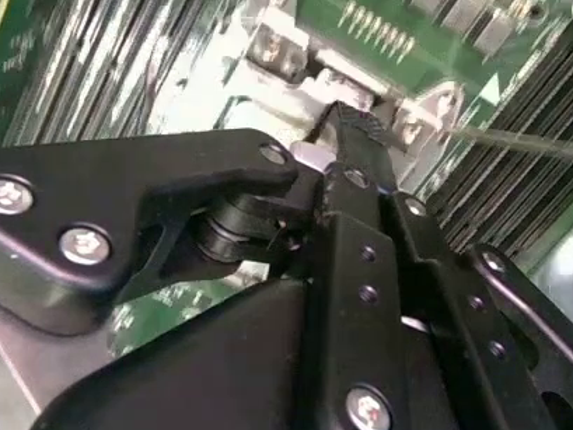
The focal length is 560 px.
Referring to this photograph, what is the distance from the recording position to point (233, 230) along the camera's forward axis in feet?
0.367

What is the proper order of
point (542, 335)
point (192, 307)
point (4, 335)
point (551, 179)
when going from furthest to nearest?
point (192, 307) → point (551, 179) → point (542, 335) → point (4, 335)

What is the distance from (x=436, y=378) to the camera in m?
0.087

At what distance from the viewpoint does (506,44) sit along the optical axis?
0.149m

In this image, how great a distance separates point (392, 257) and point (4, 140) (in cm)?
12.5

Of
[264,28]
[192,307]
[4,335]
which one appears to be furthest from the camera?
[192,307]

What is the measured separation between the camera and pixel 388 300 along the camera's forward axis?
87 mm

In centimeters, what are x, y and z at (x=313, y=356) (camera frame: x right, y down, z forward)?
(0.4, 1.8, 7.3)

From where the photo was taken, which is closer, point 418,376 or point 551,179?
point 418,376

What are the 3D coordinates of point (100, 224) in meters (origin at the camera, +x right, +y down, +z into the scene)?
(-0.025, 0.001, 0.076)

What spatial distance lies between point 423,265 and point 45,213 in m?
0.067

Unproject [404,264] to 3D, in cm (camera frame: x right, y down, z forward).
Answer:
(2.4, 1.0, 11.3)

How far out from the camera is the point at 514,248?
182mm

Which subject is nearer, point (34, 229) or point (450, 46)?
point (34, 229)

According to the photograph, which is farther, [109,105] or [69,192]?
[109,105]

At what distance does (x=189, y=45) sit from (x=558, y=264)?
13.7 cm

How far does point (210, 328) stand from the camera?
0.076 metres

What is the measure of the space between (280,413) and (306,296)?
0.023 metres

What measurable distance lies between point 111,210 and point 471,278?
2.65 inches

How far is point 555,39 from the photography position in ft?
0.485

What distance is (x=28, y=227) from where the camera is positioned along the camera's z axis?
0.070m

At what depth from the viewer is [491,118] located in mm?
160
